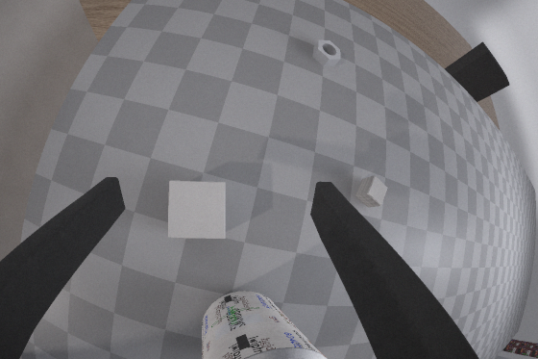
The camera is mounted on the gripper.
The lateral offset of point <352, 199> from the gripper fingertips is 13.2 cm to the right.
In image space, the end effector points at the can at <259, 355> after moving down.
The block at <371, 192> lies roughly 17.7 cm from the fingertips.
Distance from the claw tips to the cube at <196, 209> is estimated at 5.8 cm.
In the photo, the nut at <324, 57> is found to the right of the gripper.
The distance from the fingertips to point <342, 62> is 27.5 cm.
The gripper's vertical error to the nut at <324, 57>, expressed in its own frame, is 8.4 cm up.
